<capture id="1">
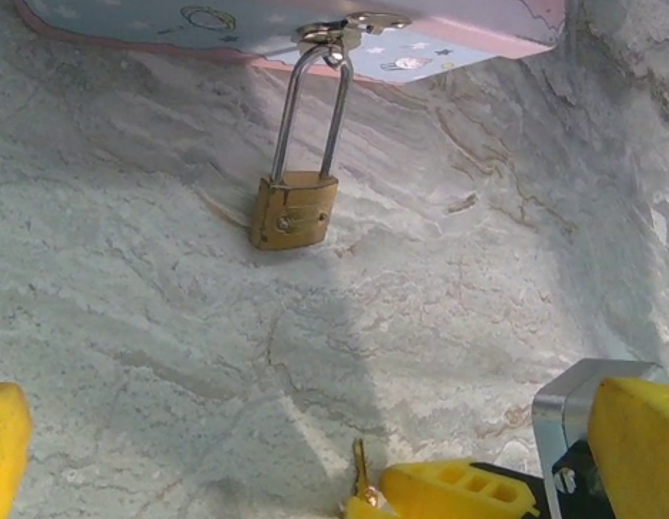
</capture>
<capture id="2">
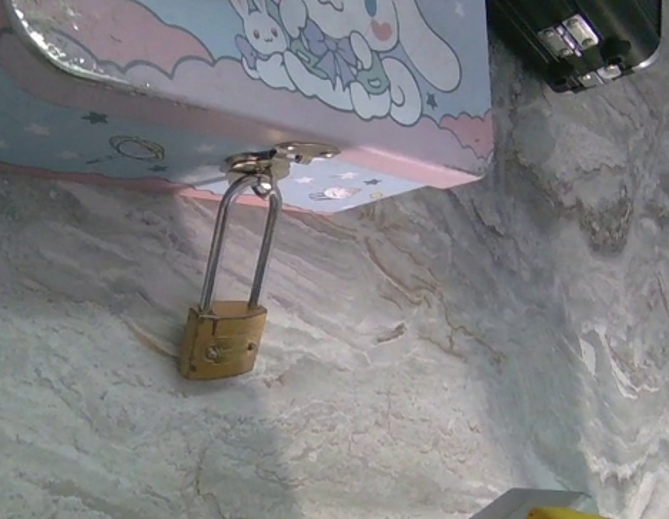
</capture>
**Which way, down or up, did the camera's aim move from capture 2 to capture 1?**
down

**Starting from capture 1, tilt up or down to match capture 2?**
up

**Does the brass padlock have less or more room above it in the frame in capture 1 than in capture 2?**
less

